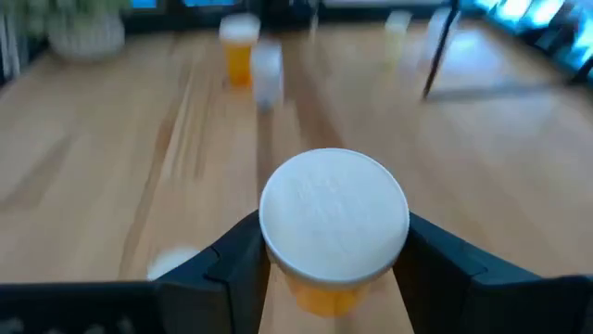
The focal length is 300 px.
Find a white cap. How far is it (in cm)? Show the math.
Pixel: (334, 213)
Endpoints: (259, 217), (409, 217)
Apparent size = 409 − 259 = 150 px
Real size ≈ 4.2 cm
Distance = focal length × real size / apparent size = 300 × 4.2 / 150 = 8.4 cm
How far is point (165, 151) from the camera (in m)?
0.29
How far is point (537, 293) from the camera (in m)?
0.04
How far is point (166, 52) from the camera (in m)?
0.45
